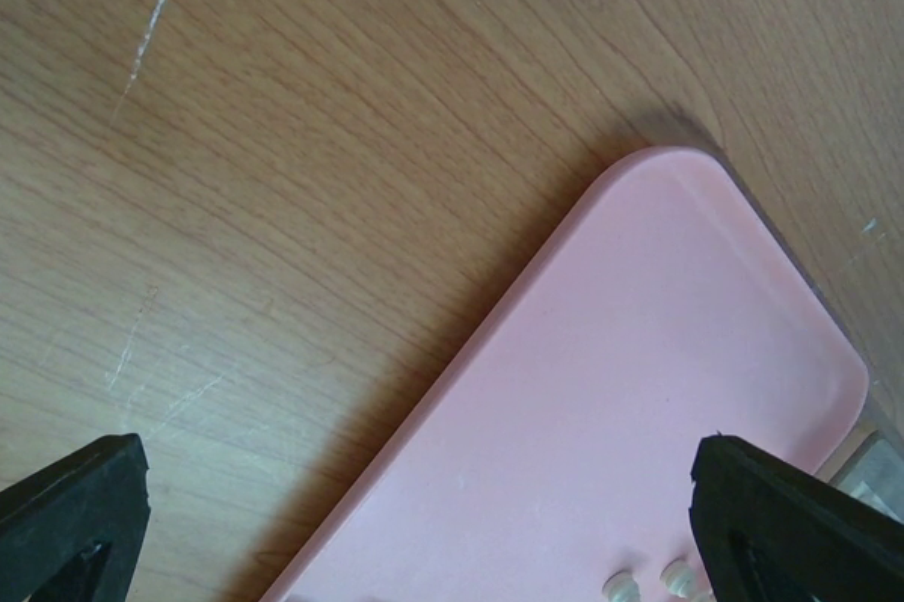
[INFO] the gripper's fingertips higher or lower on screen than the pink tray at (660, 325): lower
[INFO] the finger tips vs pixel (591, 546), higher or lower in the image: higher
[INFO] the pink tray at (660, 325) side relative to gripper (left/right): right
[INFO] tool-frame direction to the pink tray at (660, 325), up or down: down
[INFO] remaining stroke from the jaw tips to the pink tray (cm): 11.8
